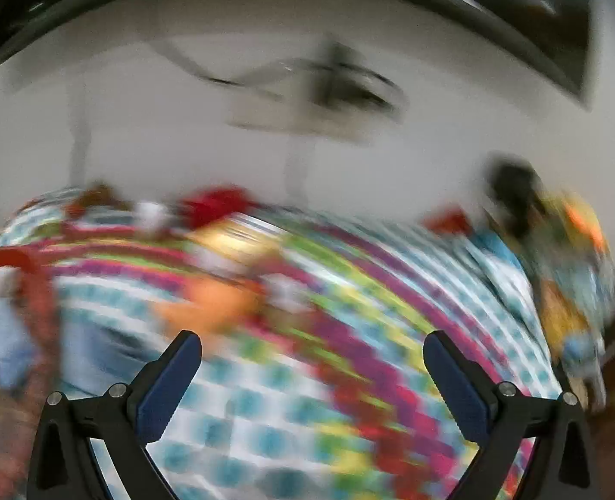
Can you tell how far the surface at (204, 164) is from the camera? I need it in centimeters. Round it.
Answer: That's 33cm.
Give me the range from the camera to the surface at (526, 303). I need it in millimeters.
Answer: 265mm or so.
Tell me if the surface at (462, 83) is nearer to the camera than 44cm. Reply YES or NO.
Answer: YES
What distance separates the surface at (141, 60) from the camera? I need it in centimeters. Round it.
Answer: About 22cm from the camera.
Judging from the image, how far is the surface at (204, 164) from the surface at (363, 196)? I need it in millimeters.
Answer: Approximately 227mm.
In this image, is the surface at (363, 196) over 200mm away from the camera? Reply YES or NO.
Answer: YES
